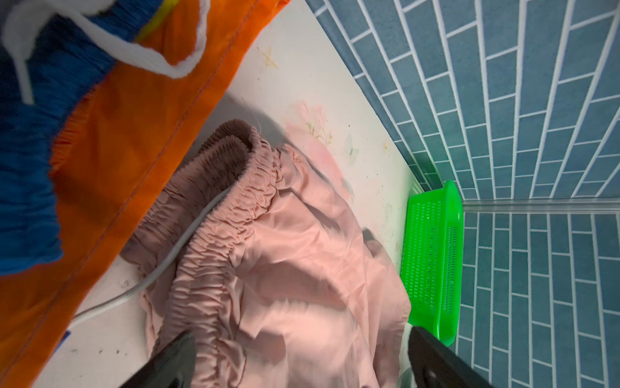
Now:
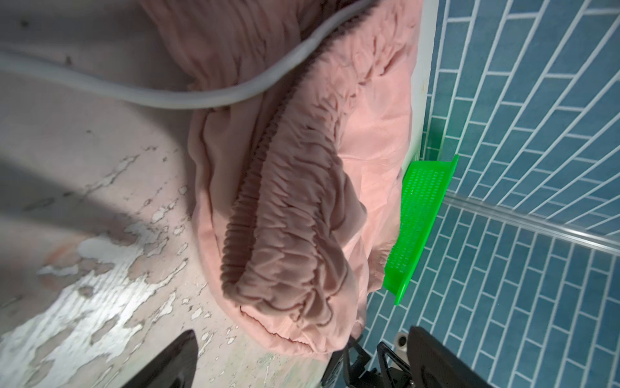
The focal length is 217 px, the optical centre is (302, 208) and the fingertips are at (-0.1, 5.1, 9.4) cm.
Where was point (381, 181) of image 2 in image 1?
[349, 263]
